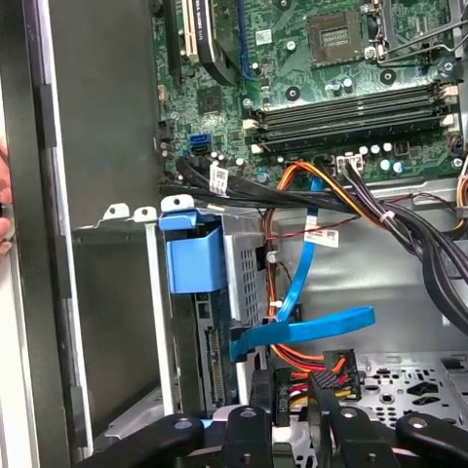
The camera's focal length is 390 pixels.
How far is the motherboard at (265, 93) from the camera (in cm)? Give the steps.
Real size ≈ 23.9 cm
Edges: (158, 93), (456, 93)
Size in the image = 456 - 158 = 298 px
Distance from the camera = focal length × real size / size in the image = 390 × 23.9 / 298 = 31.3 cm
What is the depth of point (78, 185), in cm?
22.1
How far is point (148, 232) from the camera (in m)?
0.196
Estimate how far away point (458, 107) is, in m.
0.273
